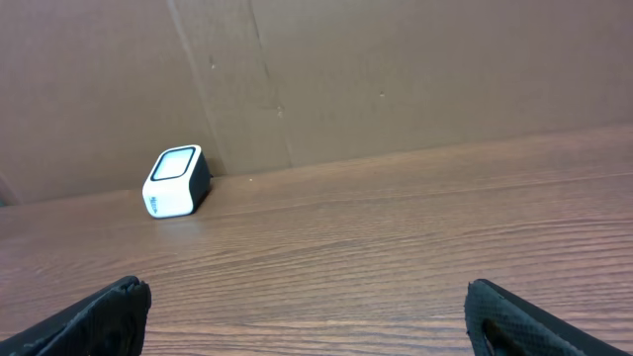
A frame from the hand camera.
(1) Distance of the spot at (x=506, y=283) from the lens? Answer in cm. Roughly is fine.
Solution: about 30 centimeters
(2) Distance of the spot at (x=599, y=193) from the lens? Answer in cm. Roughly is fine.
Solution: about 39 centimeters
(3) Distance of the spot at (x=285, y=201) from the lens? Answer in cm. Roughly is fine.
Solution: about 53 centimeters
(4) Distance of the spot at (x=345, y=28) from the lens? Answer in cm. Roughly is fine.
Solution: about 53 centimeters
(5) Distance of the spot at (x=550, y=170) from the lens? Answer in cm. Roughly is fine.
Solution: about 45 centimeters
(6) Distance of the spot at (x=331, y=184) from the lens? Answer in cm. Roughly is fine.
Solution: about 56 centimeters
